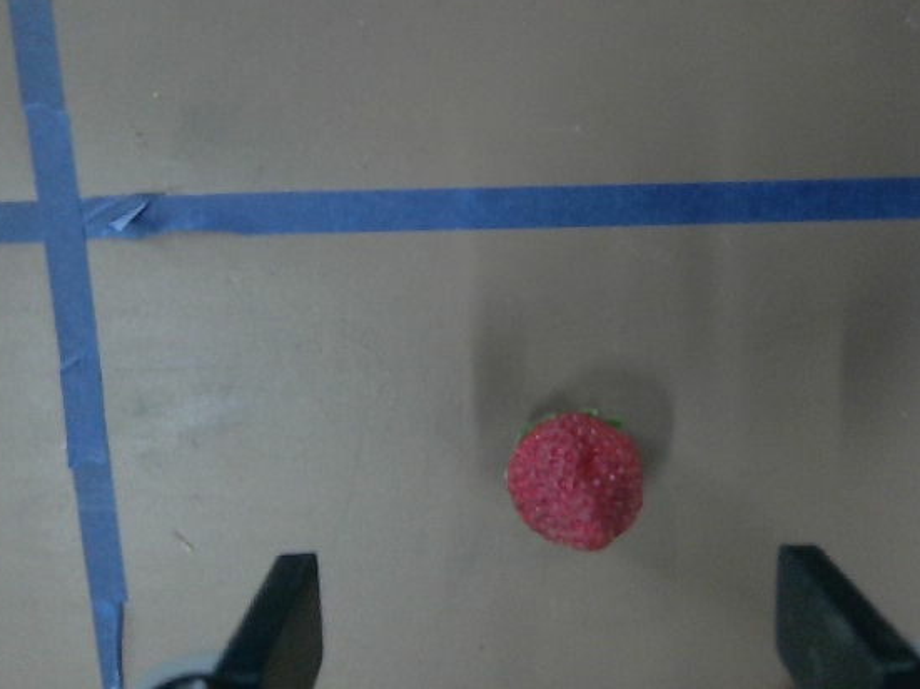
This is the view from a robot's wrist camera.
Q: Let's figure out how wide the red berry at (573, 479) is. Tell me briefly.
A: 3.0 centimeters or so.
Q: Quick one: depth of the red berry at (573, 479)? Tell me briefly.
A: Somewhere near 16.9 centimeters.
